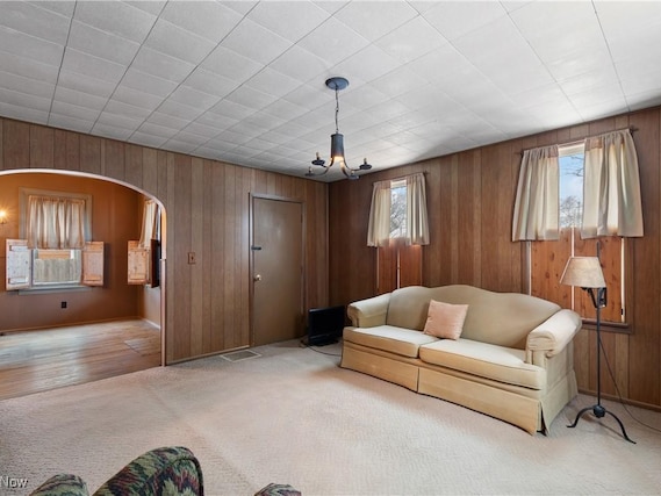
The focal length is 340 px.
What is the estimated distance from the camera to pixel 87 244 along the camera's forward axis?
677 cm

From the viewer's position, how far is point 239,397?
3287 mm

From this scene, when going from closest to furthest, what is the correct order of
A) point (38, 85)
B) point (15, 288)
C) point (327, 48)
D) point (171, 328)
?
point (327, 48) → point (38, 85) → point (171, 328) → point (15, 288)

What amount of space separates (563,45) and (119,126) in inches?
152

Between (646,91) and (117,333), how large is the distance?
747 centimetres

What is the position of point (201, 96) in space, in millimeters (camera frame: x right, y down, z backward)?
(-1075, -1262, -2893)

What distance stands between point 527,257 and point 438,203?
128cm

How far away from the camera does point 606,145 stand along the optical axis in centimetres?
318

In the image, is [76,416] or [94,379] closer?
[76,416]

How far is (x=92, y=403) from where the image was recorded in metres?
3.18

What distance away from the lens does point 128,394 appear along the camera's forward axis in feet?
11.1

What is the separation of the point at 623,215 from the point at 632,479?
212cm

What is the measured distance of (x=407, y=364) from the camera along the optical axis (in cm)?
346

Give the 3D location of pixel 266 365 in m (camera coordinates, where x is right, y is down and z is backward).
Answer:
(-0.79, 1.45, -4.27)

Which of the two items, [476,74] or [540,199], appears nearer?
[476,74]

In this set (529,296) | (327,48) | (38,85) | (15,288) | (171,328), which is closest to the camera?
(327,48)

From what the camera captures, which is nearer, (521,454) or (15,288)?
(521,454)

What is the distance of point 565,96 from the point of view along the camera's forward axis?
2.83 m

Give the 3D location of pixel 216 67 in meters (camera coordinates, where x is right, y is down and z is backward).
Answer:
(-0.80, -1.27, -2.43)

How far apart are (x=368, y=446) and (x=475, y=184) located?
316cm

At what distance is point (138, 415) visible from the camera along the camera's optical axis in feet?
9.66

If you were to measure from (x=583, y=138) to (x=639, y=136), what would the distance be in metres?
0.42

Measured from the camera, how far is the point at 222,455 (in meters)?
2.35
